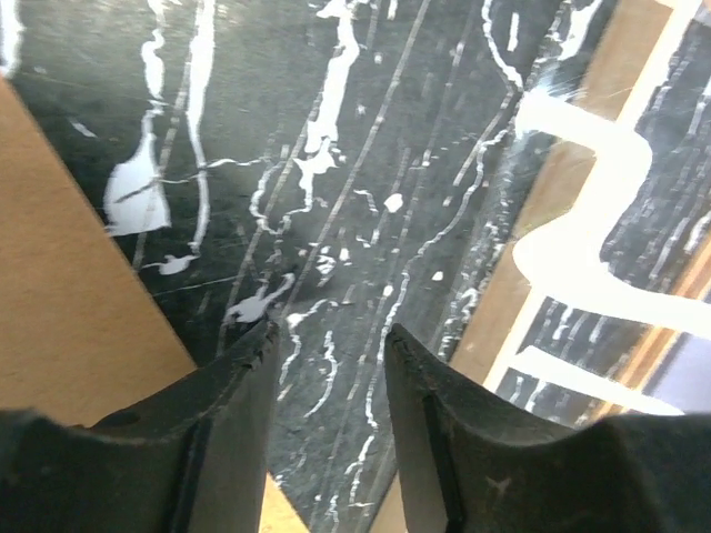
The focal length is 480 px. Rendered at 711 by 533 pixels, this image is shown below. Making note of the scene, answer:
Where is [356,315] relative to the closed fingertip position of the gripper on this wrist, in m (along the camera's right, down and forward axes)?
(0.008, -0.002, 0.023)

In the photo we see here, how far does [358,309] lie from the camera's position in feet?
0.560

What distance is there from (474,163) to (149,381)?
12.7cm

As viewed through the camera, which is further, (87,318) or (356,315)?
(356,315)

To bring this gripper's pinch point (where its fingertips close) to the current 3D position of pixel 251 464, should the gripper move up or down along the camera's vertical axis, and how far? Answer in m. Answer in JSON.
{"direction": "down", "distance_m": 0.023}

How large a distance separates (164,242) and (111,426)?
5.5 centimetres

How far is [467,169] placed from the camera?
0.171 metres

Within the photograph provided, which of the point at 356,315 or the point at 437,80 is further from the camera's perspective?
the point at 356,315

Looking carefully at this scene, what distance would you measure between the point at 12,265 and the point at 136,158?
0.105 ft

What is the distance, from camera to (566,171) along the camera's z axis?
21.5 cm

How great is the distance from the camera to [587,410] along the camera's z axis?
462 mm

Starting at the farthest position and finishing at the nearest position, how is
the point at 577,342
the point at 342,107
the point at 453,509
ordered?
1. the point at 577,342
2. the point at 342,107
3. the point at 453,509

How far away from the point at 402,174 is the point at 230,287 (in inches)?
2.50

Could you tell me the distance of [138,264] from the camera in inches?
4.36

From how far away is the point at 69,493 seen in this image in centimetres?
3.8

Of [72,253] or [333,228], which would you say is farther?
[333,228]

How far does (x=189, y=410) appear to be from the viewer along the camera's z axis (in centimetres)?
7.7

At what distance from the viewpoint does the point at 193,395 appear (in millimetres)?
85

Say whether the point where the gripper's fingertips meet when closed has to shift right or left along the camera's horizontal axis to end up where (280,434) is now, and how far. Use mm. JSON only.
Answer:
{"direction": "left", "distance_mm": 20}

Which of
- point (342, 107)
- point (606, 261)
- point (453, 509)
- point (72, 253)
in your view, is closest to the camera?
point (453, 509)

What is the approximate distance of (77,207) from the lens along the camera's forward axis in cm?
9.4

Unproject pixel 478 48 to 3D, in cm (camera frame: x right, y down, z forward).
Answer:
(3.7, -6.6, 14.6)

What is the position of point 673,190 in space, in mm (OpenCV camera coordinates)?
(204, -49, 313)

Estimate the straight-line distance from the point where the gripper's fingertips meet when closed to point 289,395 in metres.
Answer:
0.038

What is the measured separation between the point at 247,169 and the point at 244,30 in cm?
3.1

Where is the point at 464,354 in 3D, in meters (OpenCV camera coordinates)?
(0.051, 0.042, 0.228)
